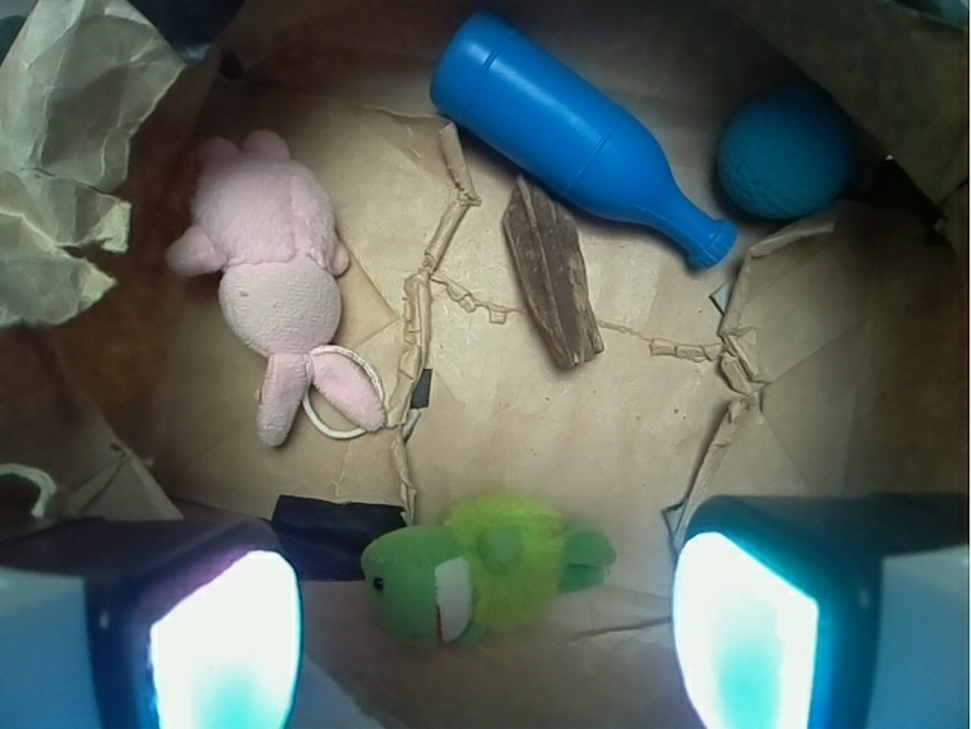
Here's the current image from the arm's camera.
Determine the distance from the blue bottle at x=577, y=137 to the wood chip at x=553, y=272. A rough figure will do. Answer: about 4cm
